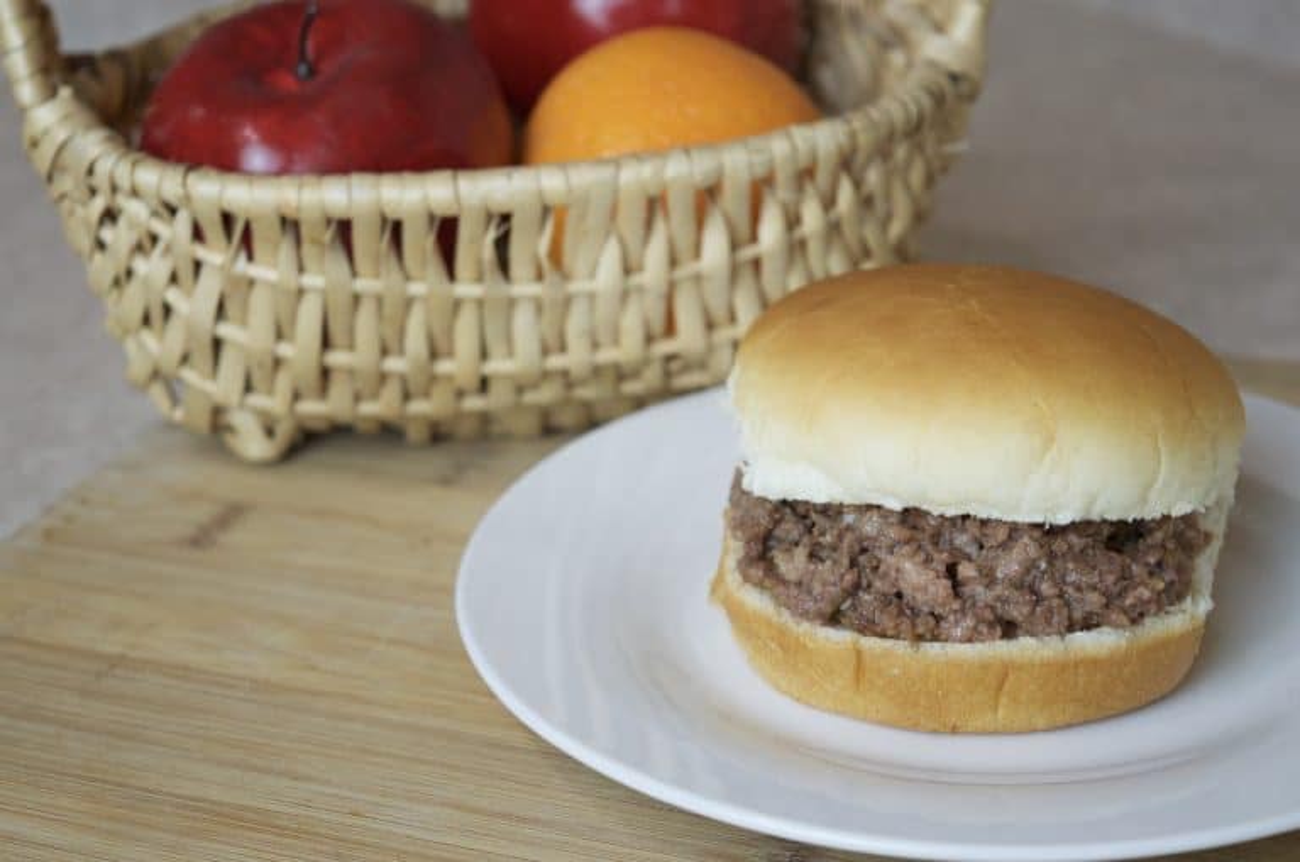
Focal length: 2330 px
In the real world, how wide is the sandwich?
about 102 millimetres
Quick one: depth of the orange at (659, 99)?
about 593 millimetres
Could you tell me how long the top bun at (984, 397) is in the real world?
about 104 millimetres
longest dimension the ground beef filling
about 91 millimetres
So how far away from us is the sandwich in this picture?
about 458 millimetres
